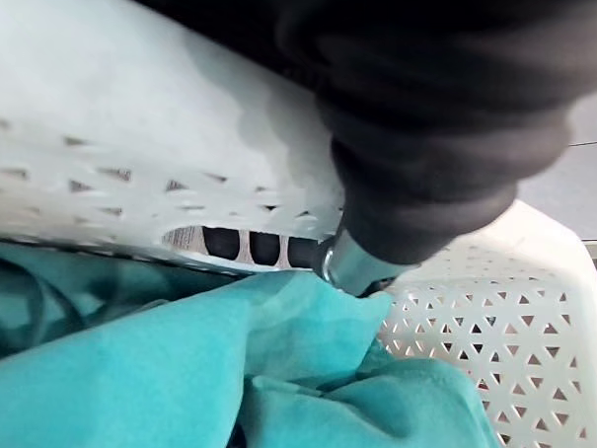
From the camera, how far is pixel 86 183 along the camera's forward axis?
0.234 feet

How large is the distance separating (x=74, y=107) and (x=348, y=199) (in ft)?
0.19

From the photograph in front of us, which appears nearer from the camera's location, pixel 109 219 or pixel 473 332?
pixel 109 219

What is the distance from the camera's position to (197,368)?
0.302 feet

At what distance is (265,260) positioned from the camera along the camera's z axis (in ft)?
0.42

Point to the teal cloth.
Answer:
(173, 368)

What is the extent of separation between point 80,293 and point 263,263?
0.239 ft

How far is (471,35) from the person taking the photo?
0.136 feet

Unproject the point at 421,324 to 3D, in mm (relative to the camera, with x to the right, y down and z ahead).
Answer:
(90, 74, 216)

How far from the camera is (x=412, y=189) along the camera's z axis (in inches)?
2.41

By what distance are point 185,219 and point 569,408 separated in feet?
0.72

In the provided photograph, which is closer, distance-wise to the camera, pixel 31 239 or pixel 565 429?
pixel 31 239

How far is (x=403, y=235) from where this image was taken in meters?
0.07

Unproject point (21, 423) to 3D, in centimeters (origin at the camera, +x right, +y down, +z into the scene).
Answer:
(-7.1, 5.1, 7.3)

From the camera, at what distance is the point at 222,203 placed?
0.08 metres

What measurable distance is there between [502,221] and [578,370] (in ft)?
0.35

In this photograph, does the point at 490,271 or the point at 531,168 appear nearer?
the point at 531,168

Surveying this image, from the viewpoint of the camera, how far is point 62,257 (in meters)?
0.12
